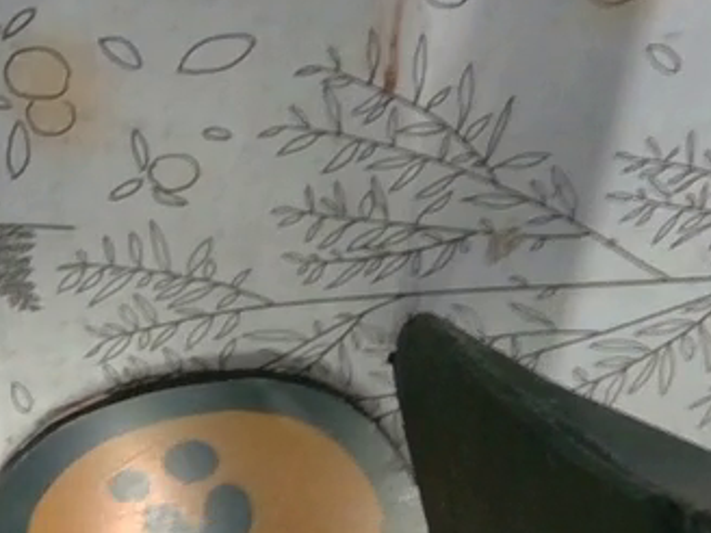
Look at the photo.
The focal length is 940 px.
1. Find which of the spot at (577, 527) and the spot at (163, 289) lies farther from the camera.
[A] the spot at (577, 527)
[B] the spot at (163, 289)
[B]
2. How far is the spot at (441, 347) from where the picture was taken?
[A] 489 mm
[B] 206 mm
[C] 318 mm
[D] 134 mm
[D]
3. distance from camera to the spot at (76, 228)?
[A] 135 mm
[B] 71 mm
[A]
